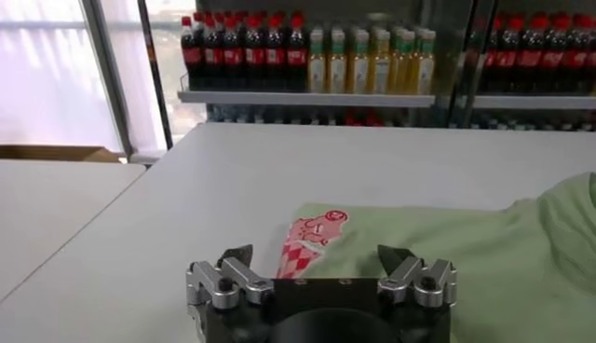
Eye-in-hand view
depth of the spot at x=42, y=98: 181 cm.
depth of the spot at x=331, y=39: 104 cm.
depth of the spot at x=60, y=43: 167 cm.
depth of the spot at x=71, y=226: 30 cm.
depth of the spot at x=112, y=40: 164 cm.
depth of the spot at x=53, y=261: 27 cm.
